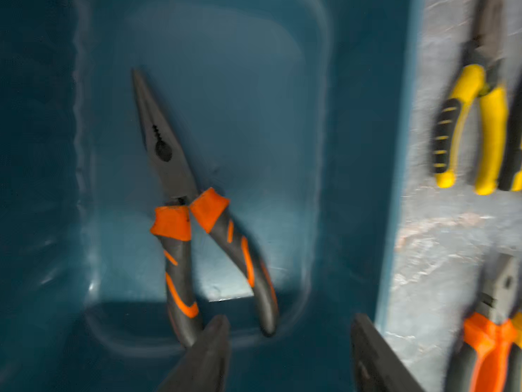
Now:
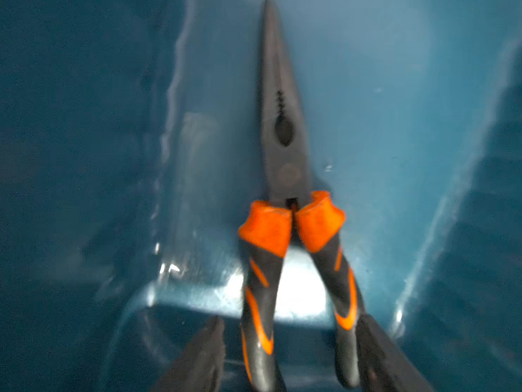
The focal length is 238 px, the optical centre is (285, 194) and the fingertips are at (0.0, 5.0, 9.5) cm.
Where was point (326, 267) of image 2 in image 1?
[223, 242]
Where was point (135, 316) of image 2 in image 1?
[86, 314]
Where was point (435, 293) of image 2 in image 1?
[322, 247]
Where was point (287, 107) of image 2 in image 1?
[162, 134]
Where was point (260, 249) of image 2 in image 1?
[164, 238]
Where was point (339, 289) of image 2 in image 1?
[236, 258]
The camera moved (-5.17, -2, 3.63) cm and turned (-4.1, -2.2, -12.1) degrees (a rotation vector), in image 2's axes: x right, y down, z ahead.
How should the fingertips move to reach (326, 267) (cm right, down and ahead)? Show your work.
In image 1: (223, 242)
Lens distortion: small
Without the rotation = (223, 242) rotated by (4.1, 2.2, 12.1) degrees = (226, 211)
Parallax in x = 226 − 326 = -100 px
Pixels from centre = 226 − 285 = -59 px
Depth = (focal length × move right − pixels from centre × move ahead) / parallax = (238 × (-5.17) − (-59) × 3.63) / (-100) = (-1230.46 − (-214.17)) / (-100) = -1016.29 / (-100) = 10.2 cm
Right of the camera = (x − centre x) × depth / focal length = (326 − 285) × 10.2 / 238 = 1.8 cm
Down from the camera = (y − centre y) × depth / focal length = (267 − 194) × 10.2 / 238 = 3.1 cm
Offset = (right, down, depth) − fingertips = (1.8, 3.1, 10.2) − (0.0, 5.0, 9.5) = (1.8, -1.9, 0.7) cm
Would closing now pinch that exact spot? no
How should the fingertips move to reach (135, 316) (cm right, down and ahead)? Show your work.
In image 1: (86, 314)
Lens distortion: small
Without the rotation = (86, 314) rotated by (4.1, 2.2, 12.1) degrees = (88, 250)
Parallax in y = 250 − 316 = -66 px
Pixels from centre = 250 − 194 = 56 px
Depth = (focal length × move down − pixels from centre × move ahead) / parallax = (238 × (-2) − 56 × 3.63) / (-66) = (-476 − 203.28) / (-66) = -679.28 / (-66) = 10.3 cm
Right of the camera ≈ -6.5 cm
Down from the camera ≈ 5.0 cm
Offset = (right, down, depth) − fingertips = (-6.5, 5.0, 10.3) − (0.0, 5.0, 9.5) = (-6.5, 0.0, 0.8) cm
Would closing now pinch that exact spot? no
